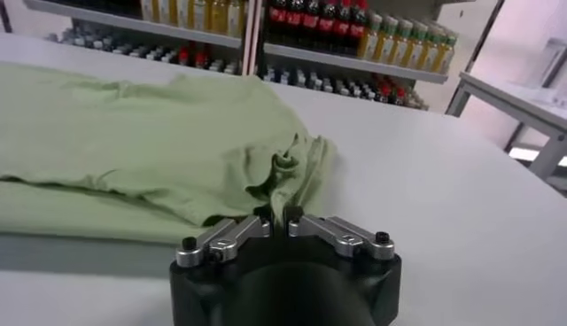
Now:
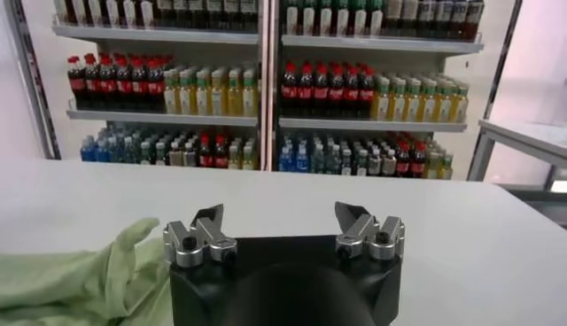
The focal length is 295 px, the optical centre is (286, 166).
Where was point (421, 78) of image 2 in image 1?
[413, 21]
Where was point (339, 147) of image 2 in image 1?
[322, 82]
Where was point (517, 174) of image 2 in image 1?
[485, 132]
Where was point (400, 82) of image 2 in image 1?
[392, 22]
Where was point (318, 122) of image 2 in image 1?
[304, 53]
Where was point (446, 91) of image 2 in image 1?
[436, 39]
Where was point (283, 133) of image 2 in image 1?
[267, 61]
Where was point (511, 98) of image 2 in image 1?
[494, 58]
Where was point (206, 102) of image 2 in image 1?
[188, 13]
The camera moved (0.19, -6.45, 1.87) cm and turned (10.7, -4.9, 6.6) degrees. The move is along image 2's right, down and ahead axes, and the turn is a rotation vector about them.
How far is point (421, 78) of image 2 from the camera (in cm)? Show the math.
Match in image 1: (413, 21)
Lens distortion: small
Corrected for the turn = (413, 21) rotated by (-10.7, 4.9, -6.6) degrees = (419, 66)
Disparity in y = 66 - 78 = -12 px
Pixels from centre = 66 - 166 = -100 px
Depth = (focal length · move down - pixels from centre · move ahead) / disparity = (295 · (-6.45) - (-100) · 1.87) / (-12) = (-1902.75 - (-187)) / (-12) = -1715.75 / (-12) = 143.0 cm
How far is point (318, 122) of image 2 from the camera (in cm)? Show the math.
Match in image 1: (304, 53)
Lens distortion: small
Corrected for the turn = (304, 53) rotated by (-10.7, 4.9, -6.6) degrees = (318, 109)
Disparity in y = 109 - 122 = -13 px
Pixels from centre = 109 - 166 = -57 px
Depth = (focal length · move down - pixels from centre · move ahead) / disparity = (295 · (-6.45) - (-57) · 1.87) / (-13) = (-1902.75 - (-106.59)) / (-13) = -1796.16 / (-13) = 138.2 cm
